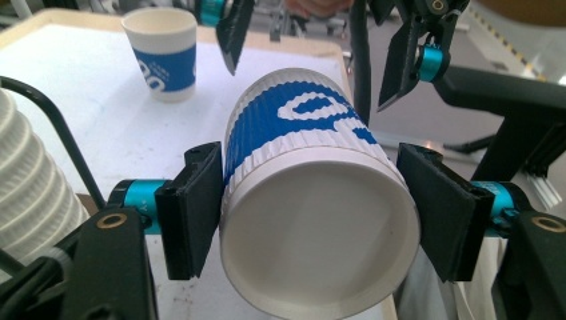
Estimate the camera's range to the surface at (335, 51). Roughly is fine.
Around 547 mm.

Tell me the distance from the viewpoint to the surface at (188, 114). Roughly is fine.
Around 357 mm.

At what distance from the camera does the surface at (483, 74) appear? Roughly is fine.
Around 393 mm.

The surface at (183, 111) or the surface at (252, 251): which one is nearer the camera?
The surface at (252, 251).

Say how far the surface at (252, 251) is from the surface at (174, 235). Roughly is fine.
Around 21 mm.

In this picture, how far from the camera is the surface at (463, 199)? Roughly is fine.
Around 66 mm.

